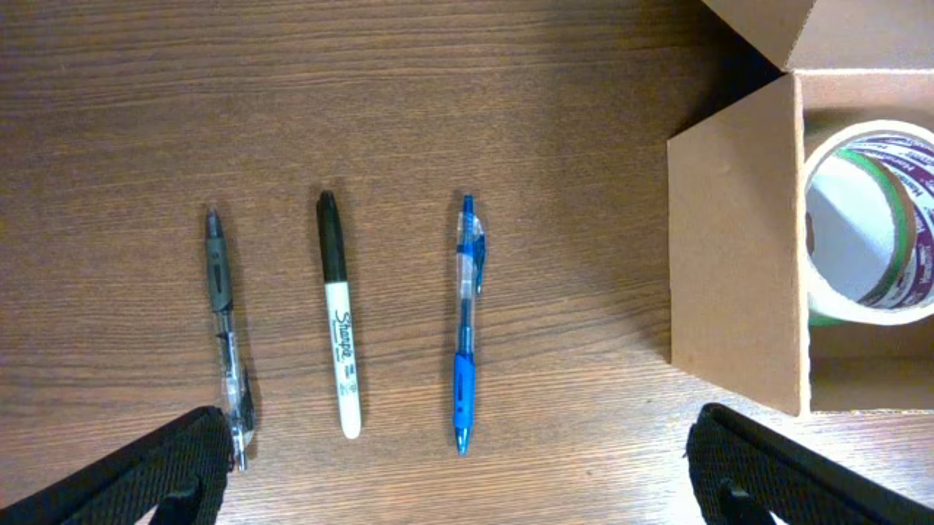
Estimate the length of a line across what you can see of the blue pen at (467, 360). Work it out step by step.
Actual size ~ 13.9 cm
Edge pixels: (465, 454), (472, 206)
Size in the image = sqrt((472 - 465)**2 + (454 - 206)**2) = 248 px
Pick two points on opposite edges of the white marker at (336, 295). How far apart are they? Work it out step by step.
Actual size ~ 13.7 cm
Edge pixels: (325, 191), (353, 438)
Size in the image = sqrt((353 - 325)**2 + (438 - 191)**2) = 249 px
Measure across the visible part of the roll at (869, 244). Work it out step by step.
Actual size ~ 8.8 cm
Edge pixels: (869, 123), (869, 323)
Size in the image = 323 - 123 = 200 px
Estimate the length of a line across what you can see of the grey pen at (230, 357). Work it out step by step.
Actual size ~ 14.5 cm
Edge pixels: (209, 210), (247, 466)
Size in the image = sqrt((247 - 209)**2 + (466 - 210)**2) = 259 px
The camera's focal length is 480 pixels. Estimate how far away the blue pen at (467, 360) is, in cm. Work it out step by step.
Depth = focal length * actual size / size in the image = 480 * 13.9 / 248 = 26.9 cm
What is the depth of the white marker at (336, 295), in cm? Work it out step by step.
Depth = focal length * actual size / size in the image = 480 * 13.7 / 249 = 26.4 cm
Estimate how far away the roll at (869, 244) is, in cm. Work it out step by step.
Depth = focal length * actual size / size in the image = 480 * 8.8 / 200 = 21.1 cm
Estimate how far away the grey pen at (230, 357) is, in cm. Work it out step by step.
Depth = focal length * actual size / size in the image = 480 * 14.5 / 259 = 26.9 cm
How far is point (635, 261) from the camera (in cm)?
27.7
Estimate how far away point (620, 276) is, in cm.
27.6
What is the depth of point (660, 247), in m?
0.277
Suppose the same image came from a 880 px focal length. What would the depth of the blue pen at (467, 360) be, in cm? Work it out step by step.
Depth = focal length * actual size / size in the image = 880 * 13.9 / 248 = 49.3 cm
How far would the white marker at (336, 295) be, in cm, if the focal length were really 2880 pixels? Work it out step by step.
Depth = focal length * actual size / size in the image = 2880 * 13.7 / 249 = 158.5 cm
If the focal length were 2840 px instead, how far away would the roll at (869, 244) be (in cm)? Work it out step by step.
Depth = focal length * actual size / size in the image = 2840 * 8.8 / 200 = 125.0 cm
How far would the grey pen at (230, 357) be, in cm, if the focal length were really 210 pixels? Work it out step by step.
Depth = focal length * actual size / size in the image = 210 * 14.5 / 259 = 11.8 cm
